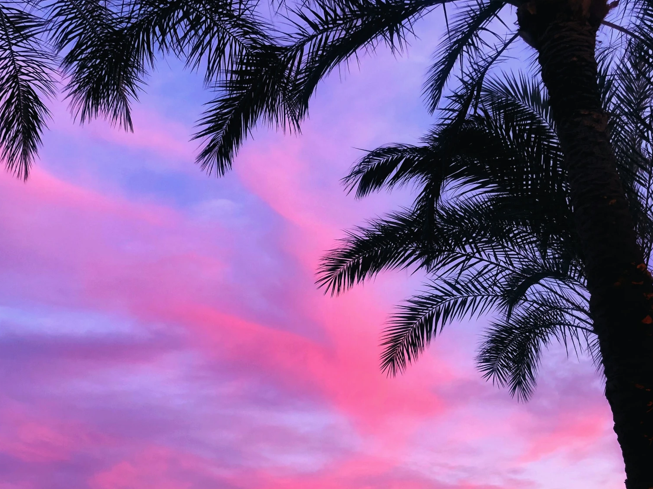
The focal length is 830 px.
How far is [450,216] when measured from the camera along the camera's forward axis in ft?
38.1

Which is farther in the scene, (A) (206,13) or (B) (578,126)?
(A) (206,13)

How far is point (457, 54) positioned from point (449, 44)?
0.42 metres

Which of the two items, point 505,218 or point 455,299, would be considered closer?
point 505,218

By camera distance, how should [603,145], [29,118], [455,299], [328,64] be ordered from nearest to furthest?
[603,145] < [328,64] < [29,118] < [455,299]

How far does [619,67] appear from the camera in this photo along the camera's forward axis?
11.1 meters

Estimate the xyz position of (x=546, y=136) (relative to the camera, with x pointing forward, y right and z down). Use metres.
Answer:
(10.47, 2.73, -1.35)

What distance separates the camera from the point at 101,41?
9398 millimetres

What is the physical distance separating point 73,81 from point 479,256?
20.1ft

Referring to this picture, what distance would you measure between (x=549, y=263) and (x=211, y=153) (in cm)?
545

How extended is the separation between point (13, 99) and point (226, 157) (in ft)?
10.1

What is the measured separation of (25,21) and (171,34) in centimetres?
210

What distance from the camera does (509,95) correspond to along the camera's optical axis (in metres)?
11.6

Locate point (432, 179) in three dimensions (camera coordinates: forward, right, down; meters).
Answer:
(9.21, 1.17, -0.72)

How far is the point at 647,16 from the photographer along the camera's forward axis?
31.0 ft

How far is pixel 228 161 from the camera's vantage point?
31.9 ft

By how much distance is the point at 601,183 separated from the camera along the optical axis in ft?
22.3

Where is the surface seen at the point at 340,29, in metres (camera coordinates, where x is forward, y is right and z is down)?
(8.64, 0.15, -2.25)

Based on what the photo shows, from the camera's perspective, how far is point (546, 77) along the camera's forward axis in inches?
295

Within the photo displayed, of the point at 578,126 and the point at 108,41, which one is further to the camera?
the point at 108,41

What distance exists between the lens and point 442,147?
9104 millimetres

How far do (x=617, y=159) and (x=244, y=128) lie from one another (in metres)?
4.80

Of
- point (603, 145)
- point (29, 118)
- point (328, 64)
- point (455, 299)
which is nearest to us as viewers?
point (603, 145)
